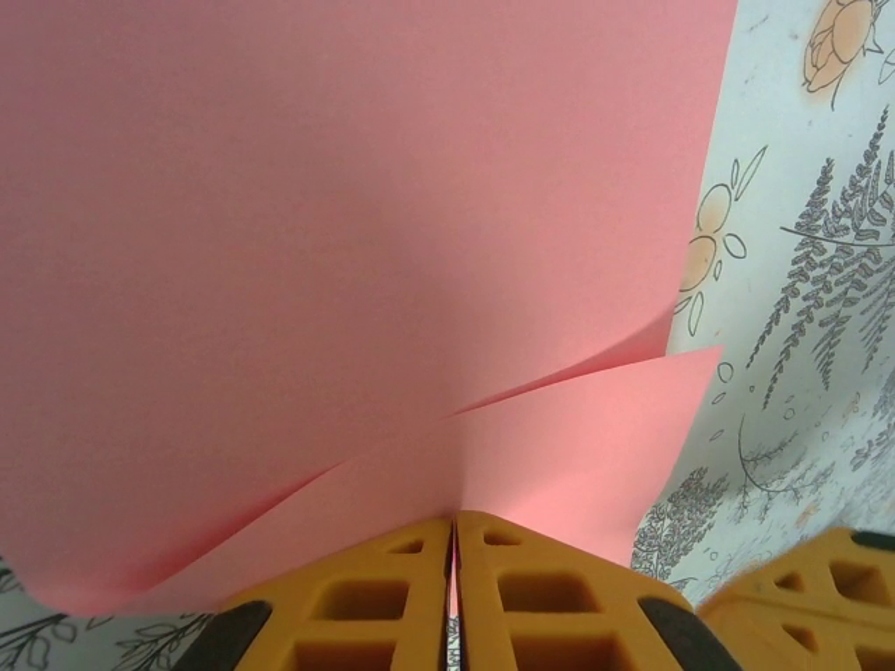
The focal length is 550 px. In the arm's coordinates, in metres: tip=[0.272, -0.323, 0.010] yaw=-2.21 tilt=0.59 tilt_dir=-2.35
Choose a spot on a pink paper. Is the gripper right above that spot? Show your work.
Pink paper: at (569, 460)
Going straight down, the gripper lands at: (450, 538)
Error right in the image ≈ 0.026 m
Error up in the image ≈ 0.005 m
Image right, in the arm's axes = (cos(yaw), sin(yaw)) = (cos(-2.21), sin(-2.21)) = (-0.597, -0.803)
Image up, in the arm's axes = (-sin(yaw), cos(yaw)) = (0.803, -0.597)
Move = error right × image right + error up × image up = 0.026 × (-0.597, -0.803) + 0.005 × (0.803, -0.597) = (-0.012, -0.024) m
New position = tip + move = (0.272, -0.323) + (-0.012, -0.024) = (0.260, -0.347) m
Length of the move = √((-0.012)² + (-0.024)²) = 0.027 m
Lined up (within 0.02 m)? 0.027 ≥ 0.02, so no
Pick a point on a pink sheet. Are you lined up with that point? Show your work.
Pink sheet: at (302, 229)
Going straight down, the gripper lands at: (450, 538)
Error right in the image ≈ -0.018 m
Error up in the image ≈ 0.059 m
Image right, in the arm's axes = (cos(yaw), sin(yaw)) = (cos(-2.21), sin(-2.21)) = (-0.597, -0.803)
Image up, in the arm's axes = (-sin(yaw), cos(yaw)) = (0.803, -0.597)
Move = error right × image right + error up × image up = -0.018 × (-0.597, -0.803) + 0.059 × (0.803, -0.597) = (0.058, -0.021) m
New position = tip + move = (0.272, -0.323) + (0.058, -0.021) = (0.330, -0.344) m
Length of the move = √(0.058² + (-0.021)²) = 0.062 m
Lined up (within 0.02 m)? 0.062 ≥ 0.02, so no
